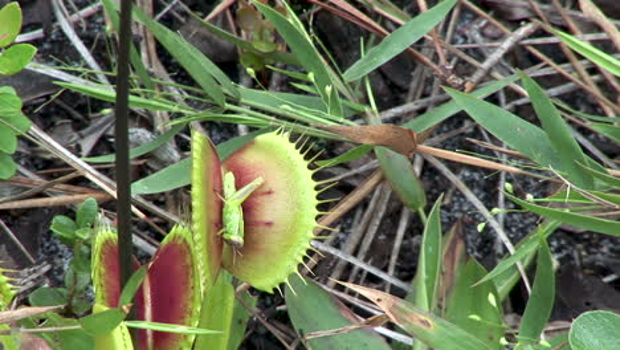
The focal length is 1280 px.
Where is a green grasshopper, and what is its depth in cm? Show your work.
Position in the image: (235, 210)
Edges: (231, 245), (233, 174)
Size in pixels = sqrt((233 - 231)^2 + (245 - 174)^2) = 71 px
Actual size: about 1.1 cm
Distance = focal length * actual size / size in pixels = 1280 * 1.1 / 71 = 19.8 cm
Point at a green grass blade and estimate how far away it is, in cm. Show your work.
Position in the image: (133, 98)
Edges: (54, 82), (191, 112)
Size in pixels = sqrt((191 - 54)^2 + (112 - 82)^2) = 140 px
Actual size: about 2.6 cm
Distance = focal length * actual size / size in pixels = 1280 * 2.6 / 140 = 23.8 cm
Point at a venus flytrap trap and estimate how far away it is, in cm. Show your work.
Position in the image: (257, 206)
Edges: (248, 143), (261, 289)
Size in pixels = sqrt((261 - 248)^2 + (289 - 143)^2) = 147 px
Actual size: about 2.4 cm
Distance = focal length * actual size / size in pixels = 1280 * 2.4 / 147 = 20.9 cm
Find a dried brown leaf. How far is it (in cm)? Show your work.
Position in the image: (378, 135)
Edges: (314, 125), (416, 142)
Size in pixels = sqrt((416 - 314)^2 + (142 - 125)^2) = 103 px
Actual size: about 1.9 cm
Distance = focal length * actual size / size in pixels = 1280 * 1.9 / 103 = 23.6 cm
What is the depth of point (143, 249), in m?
0.252
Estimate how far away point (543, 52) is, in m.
0.291
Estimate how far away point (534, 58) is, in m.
0.290
